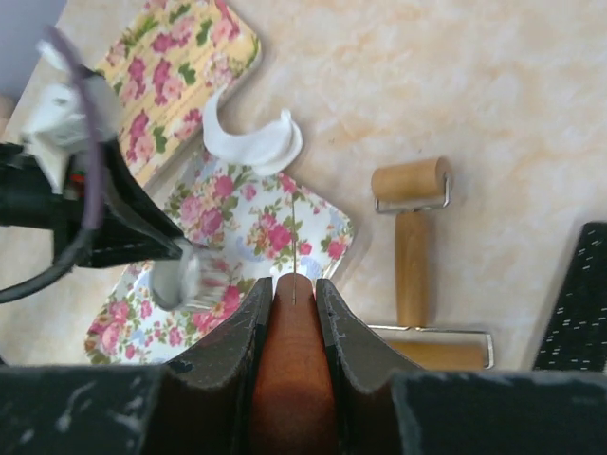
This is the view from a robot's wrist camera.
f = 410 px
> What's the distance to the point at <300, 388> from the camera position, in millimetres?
74 mm
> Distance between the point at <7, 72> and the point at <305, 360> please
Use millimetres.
832 mm
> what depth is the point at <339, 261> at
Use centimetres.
36.6 cm
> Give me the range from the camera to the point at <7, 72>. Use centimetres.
68.6 cm
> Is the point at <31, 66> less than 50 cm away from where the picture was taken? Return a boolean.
false
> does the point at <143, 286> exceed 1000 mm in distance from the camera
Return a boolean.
false
